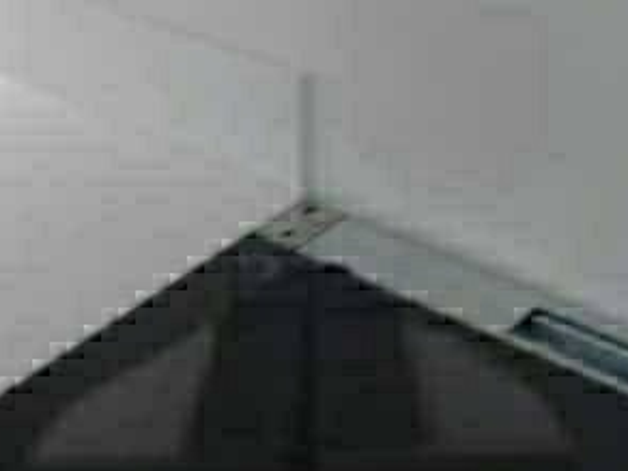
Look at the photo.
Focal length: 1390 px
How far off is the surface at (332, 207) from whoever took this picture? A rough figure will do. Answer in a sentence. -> It's 1037mm away.
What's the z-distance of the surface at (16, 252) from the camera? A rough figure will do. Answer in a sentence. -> It's roughly 973mm from the lens.
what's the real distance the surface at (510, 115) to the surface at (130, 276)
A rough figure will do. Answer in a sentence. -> It's about 280mm.
